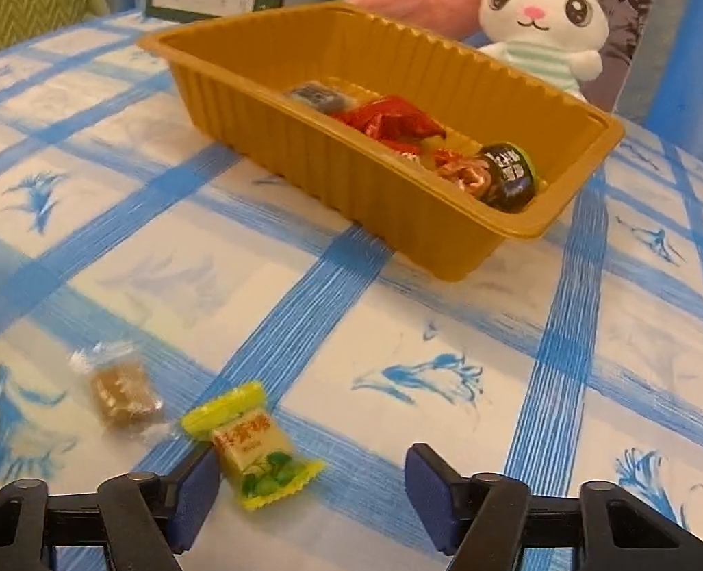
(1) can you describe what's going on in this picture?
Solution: a yellow-orange plastic tray holding a few wrapped snacks sits on a table with a blue and white checked cloth. a couple of small wrapped candies lie on the cloth in front of it, near the dark gripper fingers. a plush toy with big eyes is behind the tray.
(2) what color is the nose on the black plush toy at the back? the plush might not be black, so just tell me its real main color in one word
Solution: white
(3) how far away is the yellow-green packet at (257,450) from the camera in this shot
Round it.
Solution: 16 cm.
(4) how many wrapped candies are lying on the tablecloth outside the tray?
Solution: two of them
